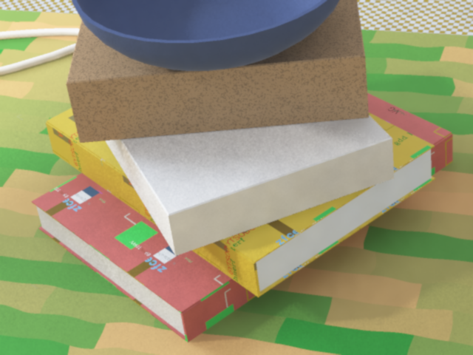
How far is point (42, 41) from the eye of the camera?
3.545ft

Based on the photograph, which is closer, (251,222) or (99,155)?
(251,222)

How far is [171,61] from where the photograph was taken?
70.4 centimetres

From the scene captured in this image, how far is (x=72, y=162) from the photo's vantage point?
868 millimetres

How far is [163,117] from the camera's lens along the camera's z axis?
0.771 m

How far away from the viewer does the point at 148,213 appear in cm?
80.4

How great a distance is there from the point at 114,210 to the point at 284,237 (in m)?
0.145

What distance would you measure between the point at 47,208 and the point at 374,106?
0.252 meters

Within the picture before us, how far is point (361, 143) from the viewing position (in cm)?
74.7

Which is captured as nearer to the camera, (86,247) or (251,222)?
(251,222)

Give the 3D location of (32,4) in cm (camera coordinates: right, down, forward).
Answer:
(-46.7, -39.5, 272.7)

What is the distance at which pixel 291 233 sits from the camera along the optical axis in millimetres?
736

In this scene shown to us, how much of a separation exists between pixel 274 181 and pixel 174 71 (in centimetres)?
9.6

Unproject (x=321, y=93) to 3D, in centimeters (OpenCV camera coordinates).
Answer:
(5.4, -5.3, 75.8)

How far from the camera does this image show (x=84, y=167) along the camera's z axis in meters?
0.854

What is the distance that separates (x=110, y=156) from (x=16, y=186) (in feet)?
0.368

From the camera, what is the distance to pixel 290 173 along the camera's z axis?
28.81 inches

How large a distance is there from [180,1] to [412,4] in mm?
1775

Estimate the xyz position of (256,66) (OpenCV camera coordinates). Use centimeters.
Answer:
(1.2, -7.0, 74.7)

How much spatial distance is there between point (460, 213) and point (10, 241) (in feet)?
1.037

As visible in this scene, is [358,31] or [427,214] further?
[427,214]
